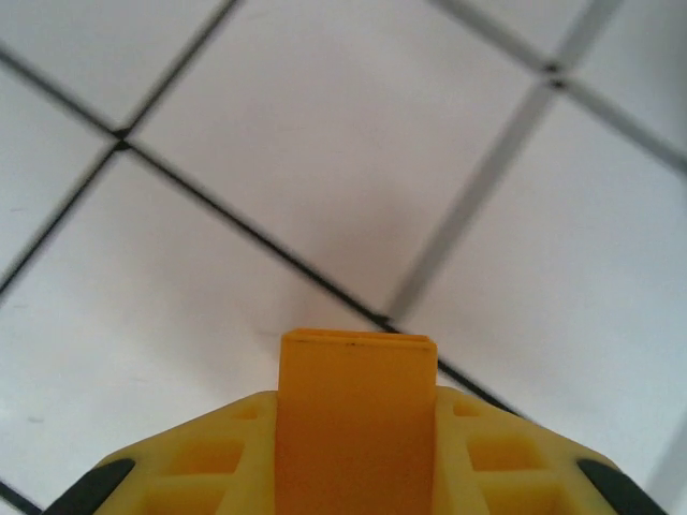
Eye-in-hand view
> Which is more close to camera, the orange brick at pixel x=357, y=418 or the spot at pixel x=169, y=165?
orange brick at pixel x=357, y=418
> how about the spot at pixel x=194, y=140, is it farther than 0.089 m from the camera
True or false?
true
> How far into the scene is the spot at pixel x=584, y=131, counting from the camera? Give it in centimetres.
13.8
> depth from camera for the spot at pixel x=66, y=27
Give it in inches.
5.2
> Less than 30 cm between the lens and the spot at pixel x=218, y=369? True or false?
true
